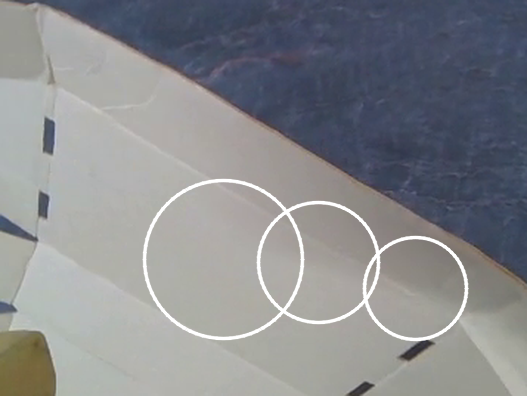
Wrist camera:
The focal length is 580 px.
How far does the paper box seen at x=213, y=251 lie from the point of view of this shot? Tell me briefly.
The paper box seen at x=213, y=251 lies at roughly 19.9 cm from the camera.

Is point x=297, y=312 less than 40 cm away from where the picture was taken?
yep

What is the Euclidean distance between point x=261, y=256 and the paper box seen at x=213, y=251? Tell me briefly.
A string stretched from point x=261, y=256 to the paper box seen at x=213, y=251 would measure 1.9 cm.

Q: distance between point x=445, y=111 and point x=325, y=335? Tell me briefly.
From point x=445, y=111 to point x=325, y=335 it is 17.8 cm.

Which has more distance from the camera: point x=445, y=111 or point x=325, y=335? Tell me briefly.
For point x=325, y=335 versus point x=445, y=111, the deeper object is point x=445, y=111.

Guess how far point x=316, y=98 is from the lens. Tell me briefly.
Along the camera's viewing axis, point x=316, y=98 is 38.3 cm out.

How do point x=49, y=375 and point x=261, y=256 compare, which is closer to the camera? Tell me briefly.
Between point x=49, y=375 and point x=261, y=256, the lens is nearest to point x=49, y=375.

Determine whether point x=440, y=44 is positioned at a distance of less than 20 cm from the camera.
nope

